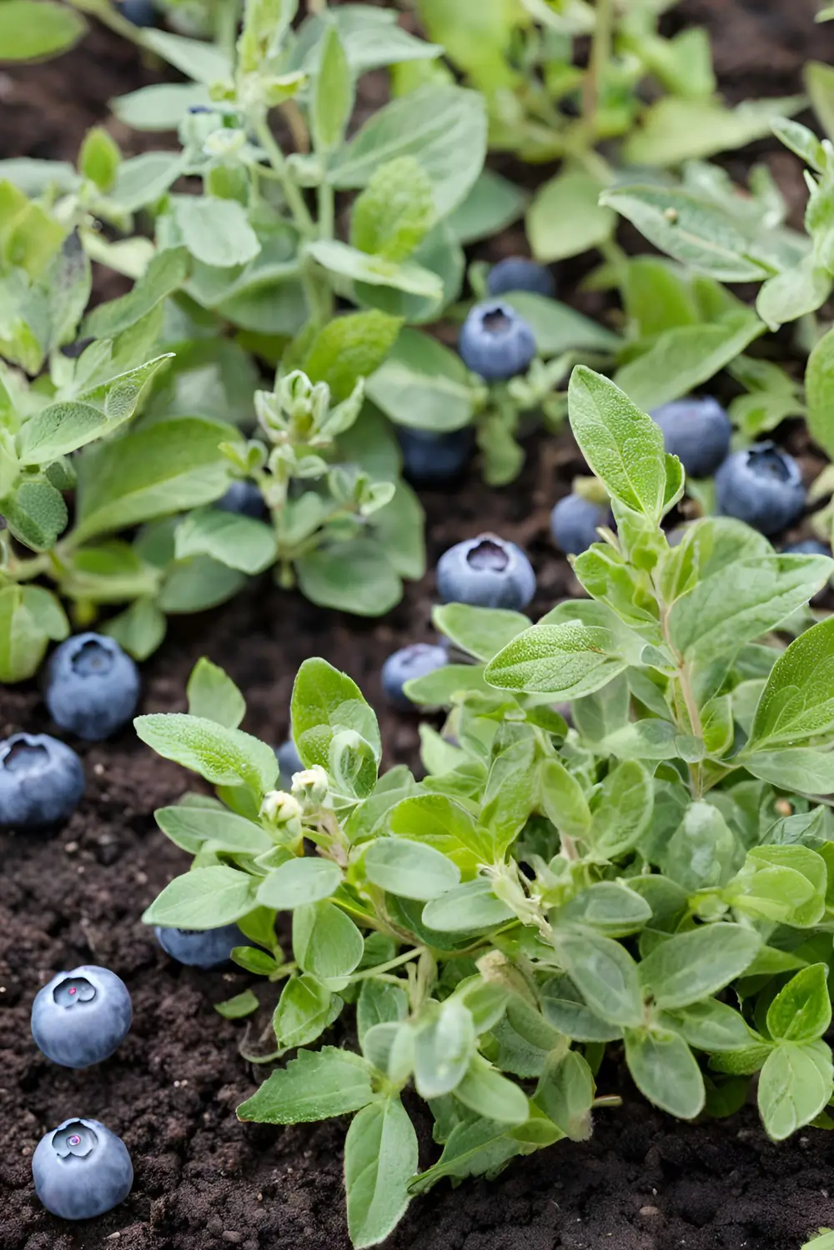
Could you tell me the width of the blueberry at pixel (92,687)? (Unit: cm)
1.5 cm
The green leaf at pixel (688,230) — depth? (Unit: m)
0.334 m
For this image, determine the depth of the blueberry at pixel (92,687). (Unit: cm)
33.4 cm
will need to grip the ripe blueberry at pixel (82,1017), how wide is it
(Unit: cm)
1.5 cm
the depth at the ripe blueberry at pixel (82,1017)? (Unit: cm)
29.4 cm
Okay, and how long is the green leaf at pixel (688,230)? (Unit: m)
0.029 m
